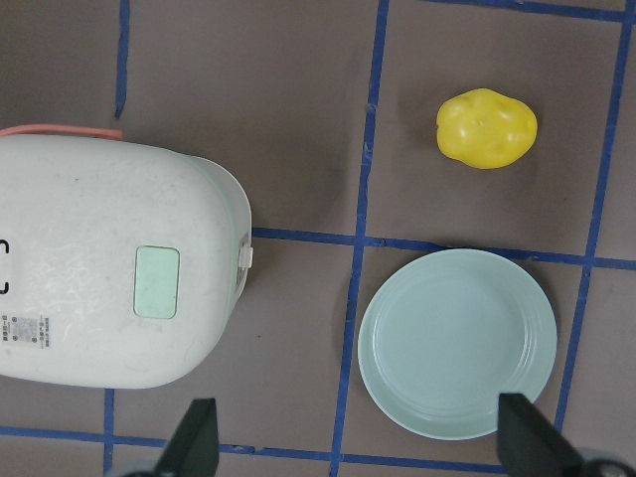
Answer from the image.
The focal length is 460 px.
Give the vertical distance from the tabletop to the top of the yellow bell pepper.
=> The top of the yellow bell pepper is 4.7 centimetres above the tabletop.
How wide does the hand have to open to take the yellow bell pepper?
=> The width of the yellow bell pepper is 8.9 centimetres.
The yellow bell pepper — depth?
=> The yellow bell pepper lies at roughly 40.6 centimetres from the camera.
